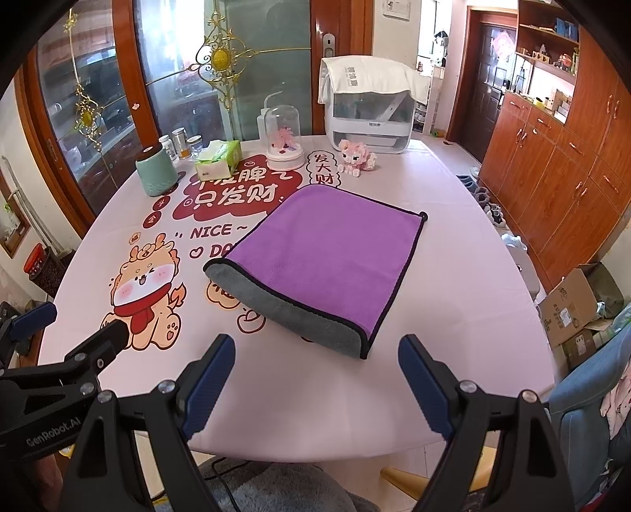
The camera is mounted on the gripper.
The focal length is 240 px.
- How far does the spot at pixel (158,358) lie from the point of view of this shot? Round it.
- 30 cm
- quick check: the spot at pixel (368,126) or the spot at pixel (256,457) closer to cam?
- The spot at pixel (256,457)
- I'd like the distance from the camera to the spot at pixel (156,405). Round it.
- 6 cm
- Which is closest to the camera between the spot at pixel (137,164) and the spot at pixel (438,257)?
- The spot at pixel (438,257)
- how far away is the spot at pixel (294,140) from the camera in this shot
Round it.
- 57 cm
